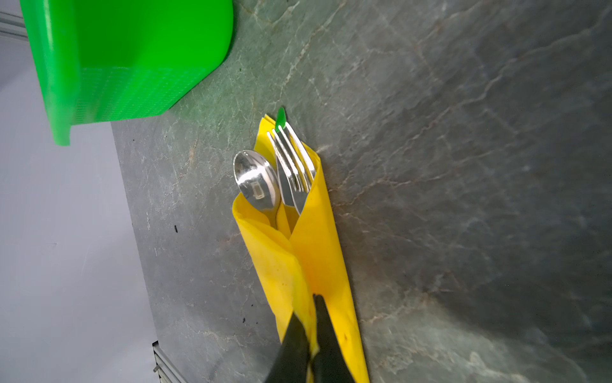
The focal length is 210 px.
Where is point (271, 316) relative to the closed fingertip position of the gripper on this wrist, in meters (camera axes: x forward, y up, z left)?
(0.090, -0.055, 0.032)

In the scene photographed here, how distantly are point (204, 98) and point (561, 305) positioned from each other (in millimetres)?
257

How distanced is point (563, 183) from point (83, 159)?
0.736 metres

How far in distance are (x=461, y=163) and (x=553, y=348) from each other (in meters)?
0.067

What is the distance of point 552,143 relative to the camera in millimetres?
69

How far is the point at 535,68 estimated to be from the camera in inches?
2.71

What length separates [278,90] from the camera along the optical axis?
142 millimetres

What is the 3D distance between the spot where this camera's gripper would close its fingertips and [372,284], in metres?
0.042

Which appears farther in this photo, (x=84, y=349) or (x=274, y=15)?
(x=84, y=349)

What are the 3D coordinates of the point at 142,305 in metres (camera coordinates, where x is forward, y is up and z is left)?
(0.522, -0.276, 0.409)

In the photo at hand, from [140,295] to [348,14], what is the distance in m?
0.685

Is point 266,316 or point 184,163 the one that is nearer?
point 266,316

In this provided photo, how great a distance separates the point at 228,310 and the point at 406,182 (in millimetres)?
234

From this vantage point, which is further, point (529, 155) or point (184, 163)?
point (184, 163)

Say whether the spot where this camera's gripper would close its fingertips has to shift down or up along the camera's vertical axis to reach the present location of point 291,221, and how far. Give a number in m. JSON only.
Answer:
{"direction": "up", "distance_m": 0.028}

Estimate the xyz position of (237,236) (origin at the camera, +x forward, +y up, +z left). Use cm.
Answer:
(20.3, -4.6, 6.8)

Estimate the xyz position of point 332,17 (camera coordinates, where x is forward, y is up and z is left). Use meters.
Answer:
(0.111, 0.080, -0.012)

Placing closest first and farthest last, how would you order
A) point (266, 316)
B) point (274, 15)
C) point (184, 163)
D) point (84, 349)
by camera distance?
point (274, 15)
point (266, 316)
point (184, 163)
point (84, 349)

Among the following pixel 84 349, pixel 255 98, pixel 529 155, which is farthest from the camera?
pixel 84 349

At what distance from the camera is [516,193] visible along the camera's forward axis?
2.98 inches

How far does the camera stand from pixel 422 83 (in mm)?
90

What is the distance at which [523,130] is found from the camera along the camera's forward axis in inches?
2.85

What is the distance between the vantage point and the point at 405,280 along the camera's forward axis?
4.14 inches

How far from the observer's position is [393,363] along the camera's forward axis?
11.6 centimetres

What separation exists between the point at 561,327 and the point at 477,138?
6.7 centimetres

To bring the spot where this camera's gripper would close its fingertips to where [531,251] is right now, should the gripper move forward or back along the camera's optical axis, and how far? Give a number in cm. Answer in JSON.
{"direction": "back", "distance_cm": 1.9}

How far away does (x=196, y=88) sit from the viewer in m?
0.213
